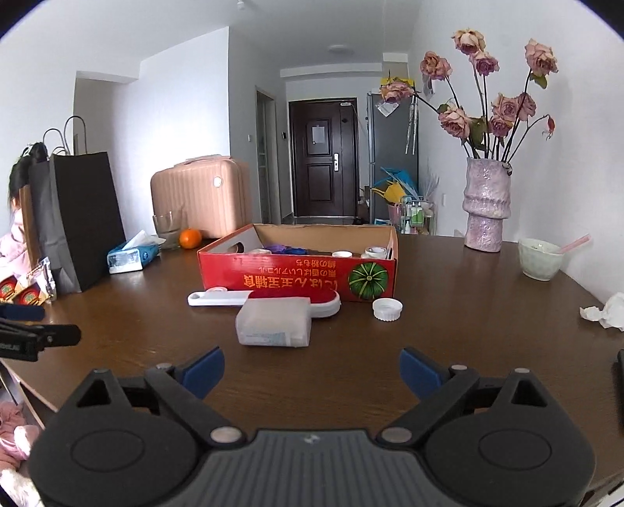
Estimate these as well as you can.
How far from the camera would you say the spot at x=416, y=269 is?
About 0.562 m from the camera.

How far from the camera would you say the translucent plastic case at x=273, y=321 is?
About 0.329 m from the camera.

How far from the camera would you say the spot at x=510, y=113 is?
About 0.440 m from the camera.

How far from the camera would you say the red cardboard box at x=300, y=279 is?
About 0.444 m from the camera.

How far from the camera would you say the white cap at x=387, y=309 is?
About 0.384 m from the camera.

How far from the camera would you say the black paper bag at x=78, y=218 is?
About 0.503 m from the camera.

